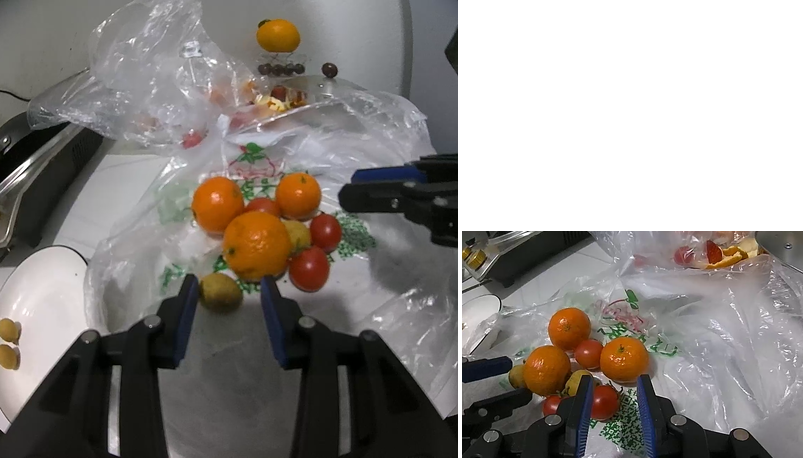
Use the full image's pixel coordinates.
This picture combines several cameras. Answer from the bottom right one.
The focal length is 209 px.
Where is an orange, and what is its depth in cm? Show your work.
Location: (623, 357)
Endpoints: (599, 359), (649, 359)
Size in pixels = 649 - 599 = 50 px
Actual size ≈ 4.0 cm
Depth = focal length × actual size / size in pixels = 209 × 4.0 / 50 = 16.7 cm
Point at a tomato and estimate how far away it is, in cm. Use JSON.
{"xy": [605, 401], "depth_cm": 14.4}
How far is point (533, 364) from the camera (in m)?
0.16
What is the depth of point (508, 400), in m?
0.14
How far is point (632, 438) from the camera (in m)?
0.14
